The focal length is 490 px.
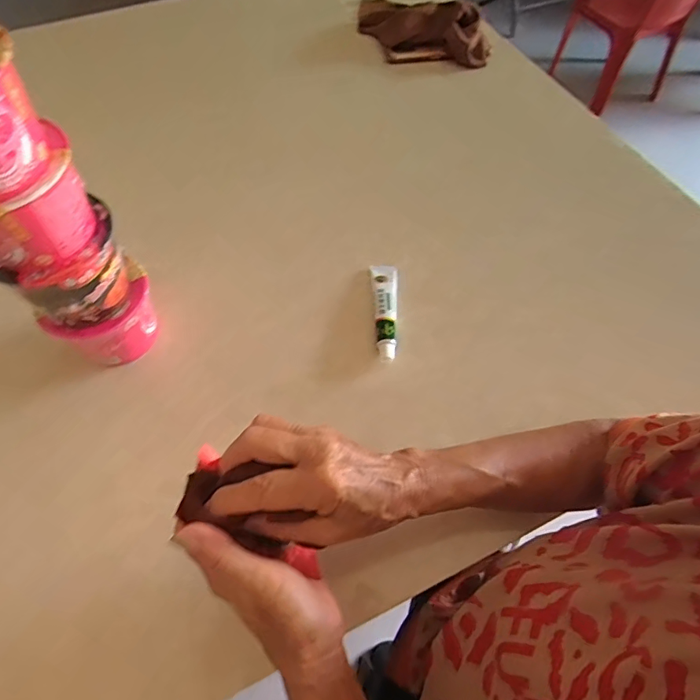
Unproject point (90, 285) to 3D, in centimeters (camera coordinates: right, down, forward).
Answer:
(-20.4, -5.1, 38.8)

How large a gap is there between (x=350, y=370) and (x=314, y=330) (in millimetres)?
59

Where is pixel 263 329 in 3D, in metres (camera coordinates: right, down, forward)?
(-0.087, -0.021, 0.499)

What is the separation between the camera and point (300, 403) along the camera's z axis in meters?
0.465

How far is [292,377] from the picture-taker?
47.4 cm

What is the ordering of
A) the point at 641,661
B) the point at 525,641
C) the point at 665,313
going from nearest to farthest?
the point at 641,661
the point at 525,641
the point at 665,313

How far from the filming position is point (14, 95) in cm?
27.7

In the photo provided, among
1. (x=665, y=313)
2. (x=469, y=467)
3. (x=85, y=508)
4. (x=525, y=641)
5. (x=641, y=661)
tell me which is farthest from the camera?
(x=665, y=313)

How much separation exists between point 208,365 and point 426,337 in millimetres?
221

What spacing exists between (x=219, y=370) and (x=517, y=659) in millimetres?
337

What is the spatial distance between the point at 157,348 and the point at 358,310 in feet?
0.668

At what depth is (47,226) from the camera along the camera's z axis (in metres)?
0.333

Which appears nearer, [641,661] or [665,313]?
[641,661]

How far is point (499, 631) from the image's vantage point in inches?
11.89

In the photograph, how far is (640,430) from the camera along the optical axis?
0.342 m

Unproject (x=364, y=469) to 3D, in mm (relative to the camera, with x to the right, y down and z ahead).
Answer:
(9, 75, 308)

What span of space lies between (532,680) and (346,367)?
28.3 cm

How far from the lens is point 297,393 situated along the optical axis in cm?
46.8

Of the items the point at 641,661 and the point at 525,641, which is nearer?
the point at 641,661

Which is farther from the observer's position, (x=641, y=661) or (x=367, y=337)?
(x=367, y=337)

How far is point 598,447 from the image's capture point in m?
0.360

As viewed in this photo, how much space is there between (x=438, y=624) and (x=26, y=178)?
17.47 inches

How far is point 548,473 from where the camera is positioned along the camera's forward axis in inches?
13.82
